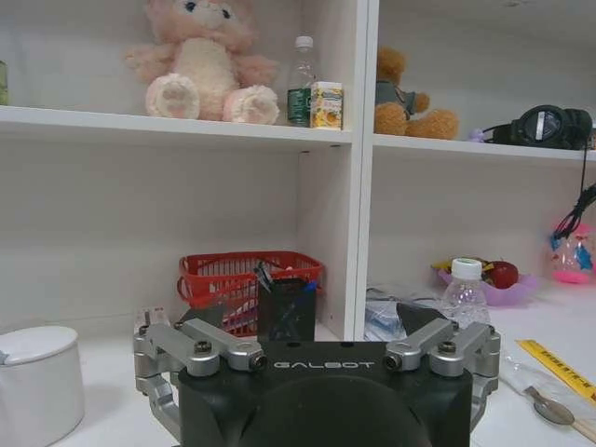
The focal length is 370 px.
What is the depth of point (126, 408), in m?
0.422
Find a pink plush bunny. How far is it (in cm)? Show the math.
Pixel: (199, 72)
Endpoints: (127, 61), (273, 61)
Apparent span = 273 - 127 = 146 px
True span ~ 23.6 cm
Depth = focal length * true span / apparent span = 370 * 23.6 / 146 = 59.8 cm
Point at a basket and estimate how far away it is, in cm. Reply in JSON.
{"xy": [214, 279], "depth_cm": 57.3}
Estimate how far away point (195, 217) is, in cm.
73.6
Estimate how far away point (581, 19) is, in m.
0.872
